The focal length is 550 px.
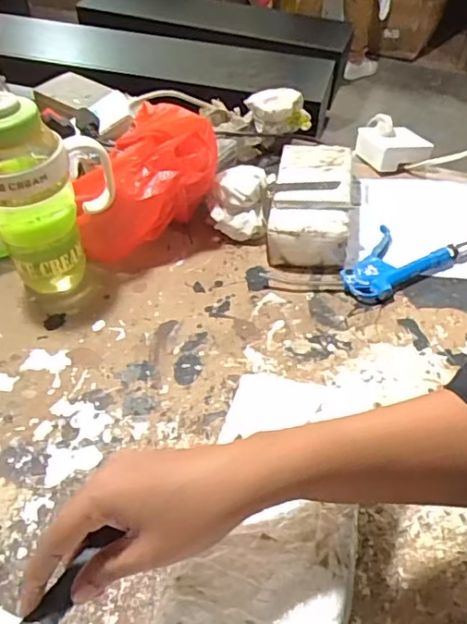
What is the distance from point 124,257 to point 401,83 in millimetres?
1932

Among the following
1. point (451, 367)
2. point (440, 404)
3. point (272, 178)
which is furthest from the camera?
point (272, 178)

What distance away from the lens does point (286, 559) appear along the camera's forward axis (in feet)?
1.16

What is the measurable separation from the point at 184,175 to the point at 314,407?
1.158ft

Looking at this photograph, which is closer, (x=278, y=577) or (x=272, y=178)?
(x=278, y=577)

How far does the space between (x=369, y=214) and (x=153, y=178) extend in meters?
0.30

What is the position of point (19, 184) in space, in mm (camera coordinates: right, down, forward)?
(-211, -126, 546)

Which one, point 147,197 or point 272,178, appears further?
point 272,178

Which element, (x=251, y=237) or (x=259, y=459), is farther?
(x=251, y=237)

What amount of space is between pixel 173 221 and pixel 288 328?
235 millimetres

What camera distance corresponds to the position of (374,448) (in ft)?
1.04

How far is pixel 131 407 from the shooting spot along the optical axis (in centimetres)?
56.1

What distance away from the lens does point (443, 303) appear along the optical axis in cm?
61.7

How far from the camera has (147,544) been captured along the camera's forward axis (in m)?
0.30

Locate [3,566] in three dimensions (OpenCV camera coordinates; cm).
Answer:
(-19.0, 21.0, 46.1)

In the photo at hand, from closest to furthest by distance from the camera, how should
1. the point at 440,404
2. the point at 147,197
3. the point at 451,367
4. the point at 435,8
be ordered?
the point at 440,404 < the point at 451,367 < the point at 147,197 < the point at 435,8

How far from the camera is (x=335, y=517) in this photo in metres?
0.37

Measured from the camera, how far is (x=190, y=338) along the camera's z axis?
0.62 m

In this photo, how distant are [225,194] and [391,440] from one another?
0.45 m

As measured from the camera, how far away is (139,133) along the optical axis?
0.66 metres

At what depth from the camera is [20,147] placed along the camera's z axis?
0.56 metres

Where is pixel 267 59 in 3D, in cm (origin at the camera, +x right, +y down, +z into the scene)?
(9.0, -66.3, 143.0)

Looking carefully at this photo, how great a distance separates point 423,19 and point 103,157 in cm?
204.6
